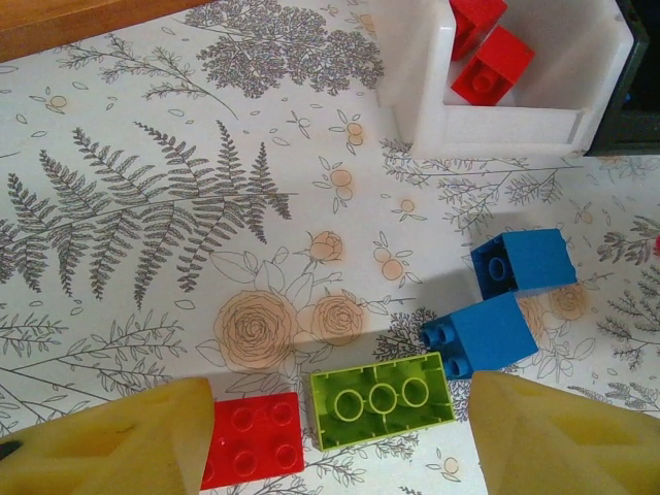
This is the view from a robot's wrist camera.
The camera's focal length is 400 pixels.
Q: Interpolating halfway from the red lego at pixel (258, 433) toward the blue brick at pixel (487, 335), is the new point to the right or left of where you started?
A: right
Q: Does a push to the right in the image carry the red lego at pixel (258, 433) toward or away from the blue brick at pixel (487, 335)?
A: toward
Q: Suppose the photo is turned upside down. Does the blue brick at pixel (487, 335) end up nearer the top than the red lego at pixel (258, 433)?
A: no
